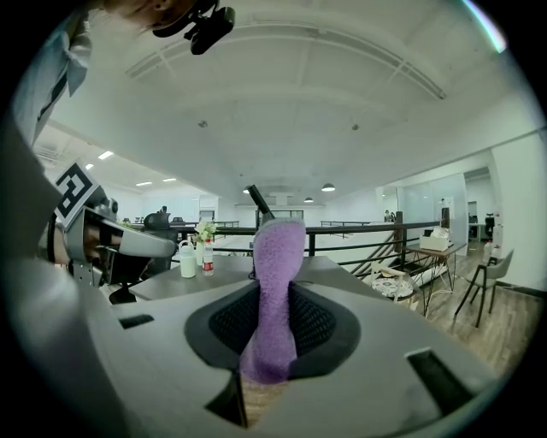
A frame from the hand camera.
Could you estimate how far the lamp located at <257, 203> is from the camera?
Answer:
0.612 m
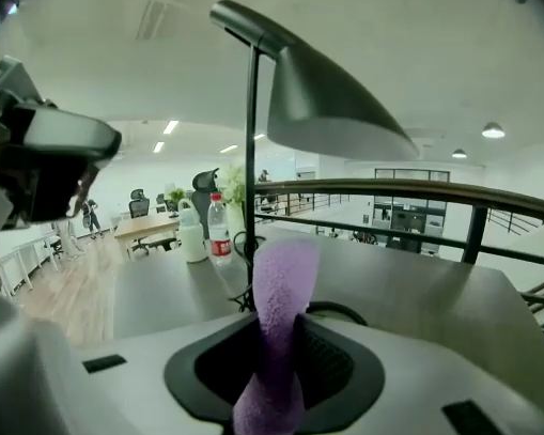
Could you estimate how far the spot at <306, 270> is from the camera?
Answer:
0.097 m
